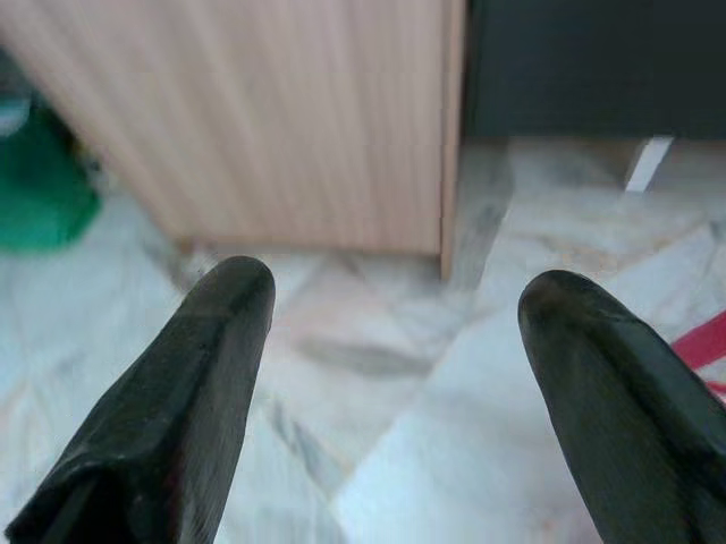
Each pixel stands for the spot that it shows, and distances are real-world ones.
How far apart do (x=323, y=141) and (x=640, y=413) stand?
62.9 cm

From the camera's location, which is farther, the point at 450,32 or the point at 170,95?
the point at 170,95

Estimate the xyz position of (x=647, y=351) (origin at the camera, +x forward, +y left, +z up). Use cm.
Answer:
(6.8, -4.1, -1.2)

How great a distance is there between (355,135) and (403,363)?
15.90 inches

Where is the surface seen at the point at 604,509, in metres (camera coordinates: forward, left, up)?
(0.072, -0.036, -0.038)

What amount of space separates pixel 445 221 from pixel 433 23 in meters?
0.331

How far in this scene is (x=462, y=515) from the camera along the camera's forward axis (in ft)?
2.208

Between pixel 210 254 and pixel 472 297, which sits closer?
pixel 472 297

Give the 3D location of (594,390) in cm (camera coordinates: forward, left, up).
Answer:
(7.3, -3.6, -1.9)

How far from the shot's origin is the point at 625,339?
0.071 m

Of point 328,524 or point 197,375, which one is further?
point 328,524

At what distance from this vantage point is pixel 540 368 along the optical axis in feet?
0.317

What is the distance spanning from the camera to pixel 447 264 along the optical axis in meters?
0.857

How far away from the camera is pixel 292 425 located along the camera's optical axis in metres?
0.778

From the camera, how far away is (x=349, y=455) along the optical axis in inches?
29.13

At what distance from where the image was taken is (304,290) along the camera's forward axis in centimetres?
92.4

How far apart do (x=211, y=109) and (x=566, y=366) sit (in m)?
0.652

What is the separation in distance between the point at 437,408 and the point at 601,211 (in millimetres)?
542

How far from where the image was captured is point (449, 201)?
0.719m

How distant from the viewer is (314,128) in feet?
2.082

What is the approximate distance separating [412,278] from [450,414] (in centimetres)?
27.4

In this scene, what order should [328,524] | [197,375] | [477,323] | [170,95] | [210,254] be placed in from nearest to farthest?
[197,375], [170,95], [328,524], [477,323], [210,254]

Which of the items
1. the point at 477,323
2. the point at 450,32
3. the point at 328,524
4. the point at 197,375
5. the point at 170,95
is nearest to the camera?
the point at 197,375
